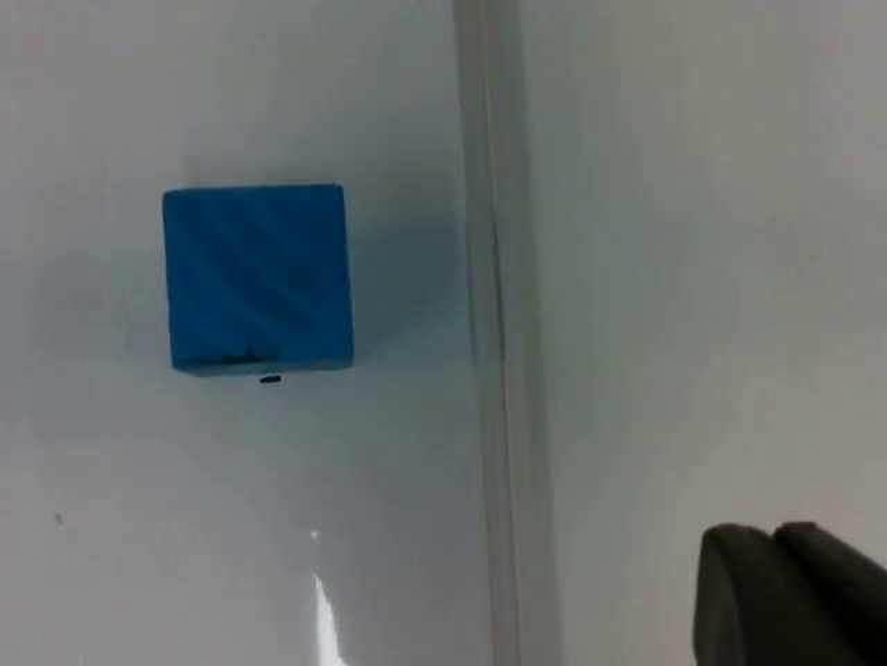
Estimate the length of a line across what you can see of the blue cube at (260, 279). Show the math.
True span: about 4.9 cm
Edges: (167, 284), (350, 275)
Apparent span = sqrt((350 - 167)^2 + (284 - 275)^2) = 183 px
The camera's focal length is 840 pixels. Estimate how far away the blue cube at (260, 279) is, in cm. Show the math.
Depth = focal length * true span / apparent span = 840 * 4.9 / 183 = 22.5 cm
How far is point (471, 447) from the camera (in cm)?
28.4
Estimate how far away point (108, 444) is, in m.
0.272
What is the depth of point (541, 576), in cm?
28.4
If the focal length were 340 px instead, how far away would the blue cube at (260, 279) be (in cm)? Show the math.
Depth = focal length * true span / apparent span = 340 * 4.9 / 183 = 9.1 cm
